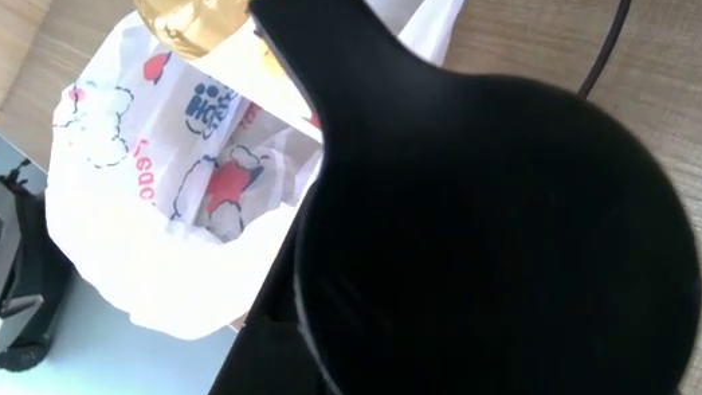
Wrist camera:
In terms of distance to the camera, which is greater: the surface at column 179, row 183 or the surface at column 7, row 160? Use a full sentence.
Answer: From the camera's viewpoint, the farther of the surface at column 179, row 183 and the surface at column 7, row 160 is the surface at column 7, row 160.
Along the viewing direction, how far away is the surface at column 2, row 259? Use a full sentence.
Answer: The surface at column 2, row 259 appears at a camera distance of 4.8 feet.
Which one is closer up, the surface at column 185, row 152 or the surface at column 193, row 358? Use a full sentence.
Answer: In the depth comparison of the surface at column 185, row 152 and the surface at column 193, row 358, the closer one is the surface at column 185, row 152.
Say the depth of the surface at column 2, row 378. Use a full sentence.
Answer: The z-distance from the camera to the surface at column 2, row 378 is 5.4 feet.
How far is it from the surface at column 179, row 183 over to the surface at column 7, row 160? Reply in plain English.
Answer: Straight-line distance, the surface at column 179, row 183 to the surface at column 7, row 160: 7.1 feet.
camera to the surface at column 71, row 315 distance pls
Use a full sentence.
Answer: Measured from the camera, the surface at column 71, row 315 is 5.1 feet away.
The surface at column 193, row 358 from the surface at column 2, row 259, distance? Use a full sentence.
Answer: Taking depth into account, the surface at column 193, row 358 and the surface at column 2, row 259 are 2.5 feet apart.
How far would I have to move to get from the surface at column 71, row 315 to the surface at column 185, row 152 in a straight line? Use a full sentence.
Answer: The surface at column 71, row 315 and the surface at column 185, row 152 sit about 5.0 feet from each other.
